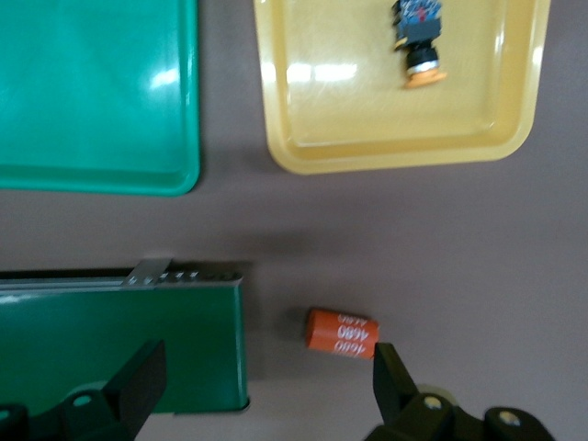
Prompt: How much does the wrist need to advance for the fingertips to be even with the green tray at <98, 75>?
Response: 0.201 m

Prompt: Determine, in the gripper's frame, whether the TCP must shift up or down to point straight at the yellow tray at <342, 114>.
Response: Up

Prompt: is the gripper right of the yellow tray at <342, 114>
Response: No

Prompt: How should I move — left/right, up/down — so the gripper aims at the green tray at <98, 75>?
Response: 0.179 m to the left, then 0.180 m up

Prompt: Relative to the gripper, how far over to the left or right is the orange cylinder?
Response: 0.057 m to the right

